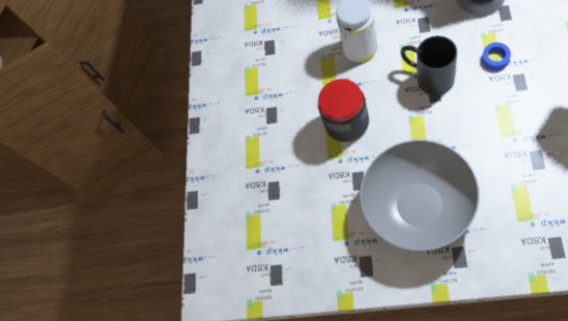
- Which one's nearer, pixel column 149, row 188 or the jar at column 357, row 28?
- The jar at column 357, row 28.
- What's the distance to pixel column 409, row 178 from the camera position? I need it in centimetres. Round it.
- 101 cm.
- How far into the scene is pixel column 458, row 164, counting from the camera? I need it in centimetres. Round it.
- 96 cm.
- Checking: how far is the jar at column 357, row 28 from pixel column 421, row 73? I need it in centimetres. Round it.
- 14 cm.
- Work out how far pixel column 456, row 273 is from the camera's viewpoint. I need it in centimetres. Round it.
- 93 cm.
